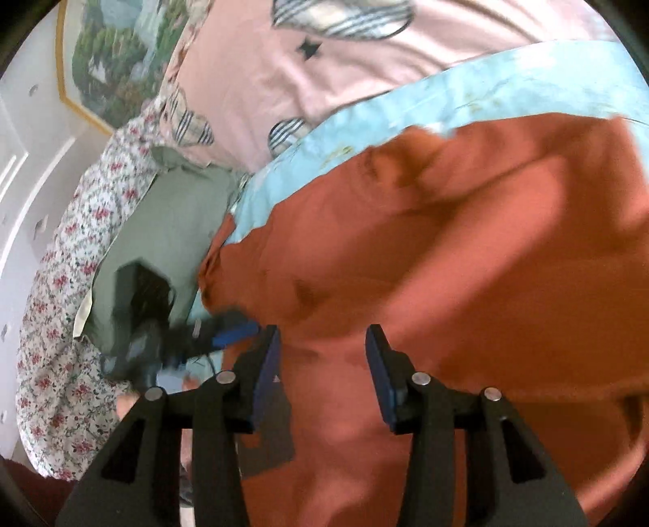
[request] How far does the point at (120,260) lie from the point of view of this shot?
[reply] 48.6 centimeters.
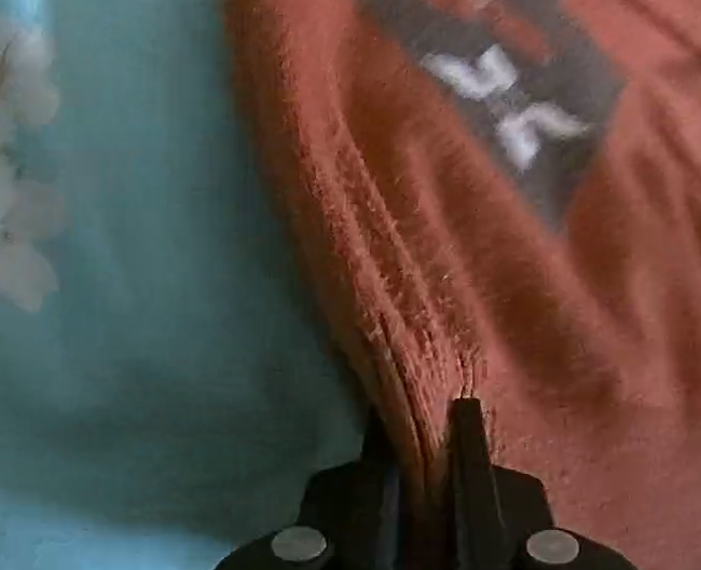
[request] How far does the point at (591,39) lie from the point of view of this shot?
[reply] 28.0 centimeters.
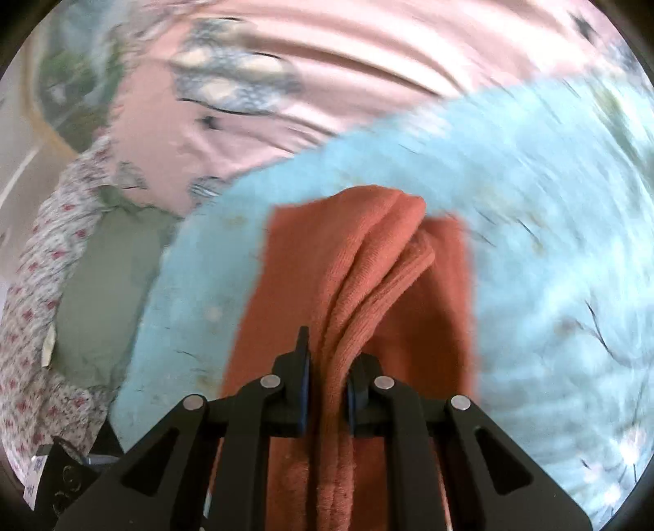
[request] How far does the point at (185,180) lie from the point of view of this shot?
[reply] 47.9 centimeters.
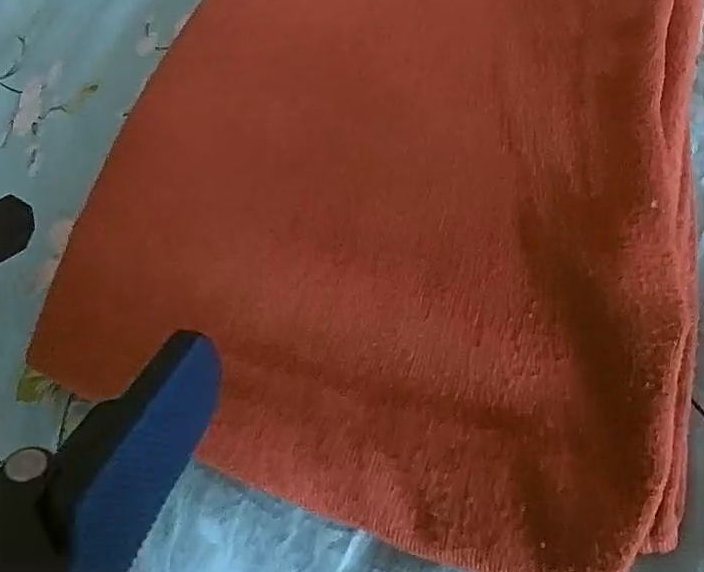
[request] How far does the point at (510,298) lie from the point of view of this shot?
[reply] 17.7 centimeters.
